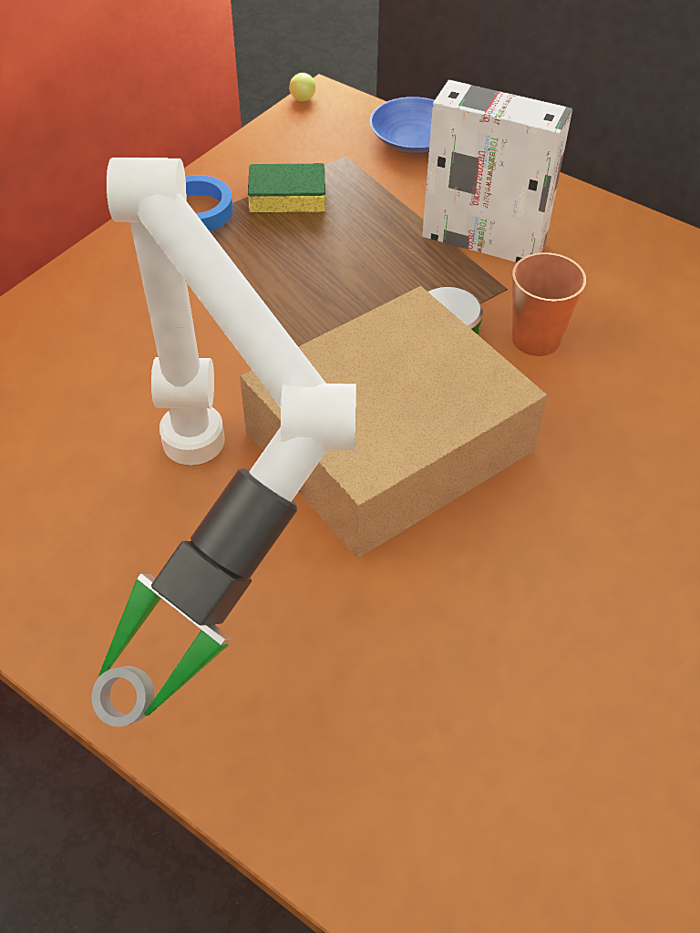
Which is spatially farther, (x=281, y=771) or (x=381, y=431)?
(x=381, y=431)

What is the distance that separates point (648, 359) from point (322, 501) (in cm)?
47.8

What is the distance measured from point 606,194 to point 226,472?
0.74 m

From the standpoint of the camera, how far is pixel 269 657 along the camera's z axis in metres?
0.99

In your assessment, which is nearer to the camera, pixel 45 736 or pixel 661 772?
pixel 661 772

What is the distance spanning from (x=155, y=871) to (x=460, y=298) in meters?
1.11

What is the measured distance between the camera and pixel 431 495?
3.535 feet

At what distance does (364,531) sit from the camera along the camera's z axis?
3.403ft

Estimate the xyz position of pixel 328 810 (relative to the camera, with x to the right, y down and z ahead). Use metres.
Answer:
(-0.019, 0.309, 0.900)

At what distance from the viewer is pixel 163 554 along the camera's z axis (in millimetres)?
1071

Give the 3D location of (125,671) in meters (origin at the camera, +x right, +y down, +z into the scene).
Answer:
(-0.183, 0.167, 0.817)

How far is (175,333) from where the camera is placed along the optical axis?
39.40 inches

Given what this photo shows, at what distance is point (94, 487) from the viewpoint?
3.698 feet

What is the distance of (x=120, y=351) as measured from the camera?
4.142 feet

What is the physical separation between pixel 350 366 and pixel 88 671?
42.6 centimetres

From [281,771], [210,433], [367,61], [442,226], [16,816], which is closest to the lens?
[281,771]

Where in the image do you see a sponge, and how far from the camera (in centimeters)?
(286,188), 141.9 centimeters

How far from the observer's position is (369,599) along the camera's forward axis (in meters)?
1.04

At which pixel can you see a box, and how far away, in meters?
(407, 417), 1.068 meters
